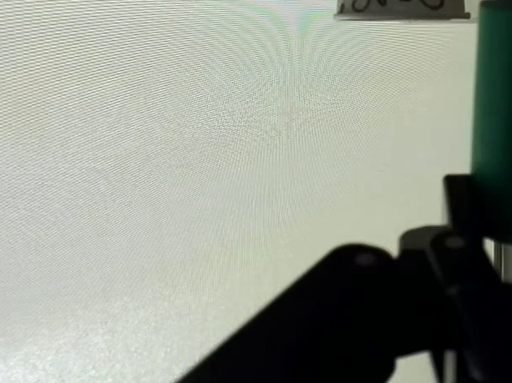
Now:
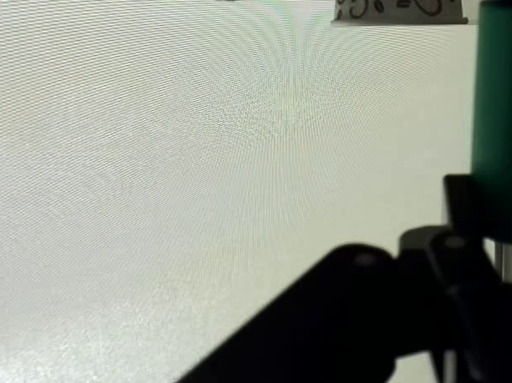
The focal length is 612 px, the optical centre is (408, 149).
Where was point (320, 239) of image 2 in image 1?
[321, 238]
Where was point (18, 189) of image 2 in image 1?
[19, 183]
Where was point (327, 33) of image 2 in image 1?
[328, 30]
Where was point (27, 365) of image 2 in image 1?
[26, 359]
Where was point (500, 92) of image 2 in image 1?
moved
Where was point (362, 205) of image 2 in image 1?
[362, 203]
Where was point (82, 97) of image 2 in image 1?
[83, 91]
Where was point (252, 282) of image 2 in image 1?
[252, 278]
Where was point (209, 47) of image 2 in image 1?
[210, 43]
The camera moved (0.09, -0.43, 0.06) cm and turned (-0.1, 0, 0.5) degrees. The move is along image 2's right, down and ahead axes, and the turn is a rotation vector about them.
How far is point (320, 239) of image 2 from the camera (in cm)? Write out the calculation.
In image 1: (321, 238)
Lens distortion: small
Without the rotation = (321, 238) rotated by (0.1, 0, -0.5) degrees = (322, 238)
Disparity in x = 322 - 320 = 2 px, too small to triangulate
Depth by eye ~ 89.5 cm
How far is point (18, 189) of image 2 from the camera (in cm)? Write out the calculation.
In image 1: (19, 183)
Lens distortion: small
Without the rotation = (19, 183) rotated by (0.1, 0, -0.5) degrees = (19, 185)
Disparity in y = 185 - 189 = -4 px, too small to triangulate
Depth by eye ~ 58.9 cm
